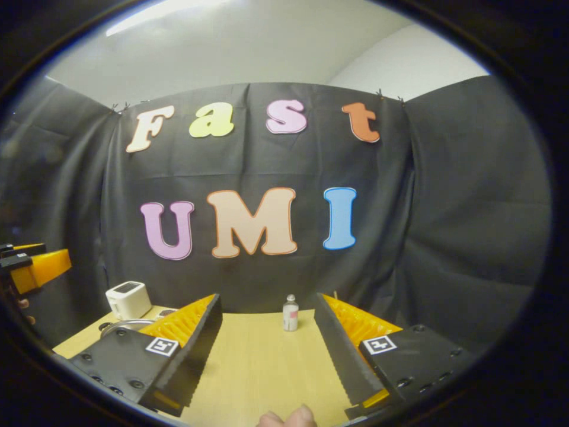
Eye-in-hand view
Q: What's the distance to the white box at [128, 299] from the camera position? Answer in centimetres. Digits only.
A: 48.2
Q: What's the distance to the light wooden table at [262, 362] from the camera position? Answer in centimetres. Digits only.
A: 43.7
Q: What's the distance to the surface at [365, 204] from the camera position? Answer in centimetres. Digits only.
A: 87.6
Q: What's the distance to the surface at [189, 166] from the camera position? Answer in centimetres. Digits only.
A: 75.2
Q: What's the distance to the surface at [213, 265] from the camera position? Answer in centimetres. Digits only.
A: 76.3
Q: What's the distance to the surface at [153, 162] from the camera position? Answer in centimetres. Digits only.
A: 72.4
